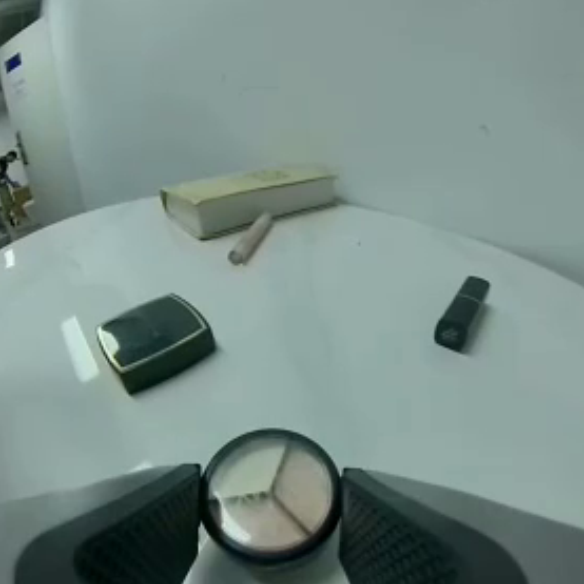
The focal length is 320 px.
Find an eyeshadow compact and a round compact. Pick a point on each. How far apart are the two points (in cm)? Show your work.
Eyeshadow compact: at (161, 336), depth ≈ 19.4 cm
Round compact: at (273, 490), depth ≈ 10.1 cm
Gap across the image ≈ 8.6 cm
Depth gap = 19.4 - 10.1 = 9.3 cm
Straight-line distance = sqrt(gap across the image^2 + depth gap^2) = sqrt(8.6^2 + 9.3^2) = 12.7 cm
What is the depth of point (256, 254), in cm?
33.1
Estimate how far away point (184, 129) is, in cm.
74.1
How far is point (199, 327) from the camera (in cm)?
19.8
